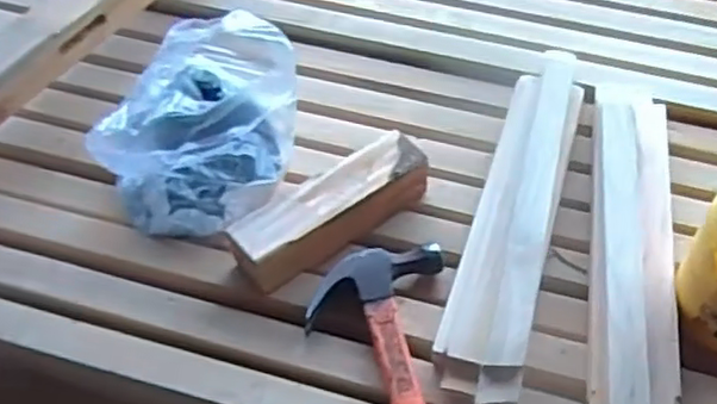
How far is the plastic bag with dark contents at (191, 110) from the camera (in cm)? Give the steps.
Opposite edges: (191, 19), (191, 239)
Actual span: about 20.4 cm
Span in pixels = 239 - 19 = 220 px
Focal length: about 760 px
Depth = focal length * actual span / span in pixels = 760 * 20.4 / 220 = 70.5 cm
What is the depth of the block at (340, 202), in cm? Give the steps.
Opposite edges: (238, 268), (426, 156)
Actual span: about 19.7 cm
Span in pixels = sqrt((426 - 238)^2 + (268 - 156)^2) = 219 px
Depth = focal length * actual span / span in pixels = 760 * 19.7 / 219 = 68.4 cm
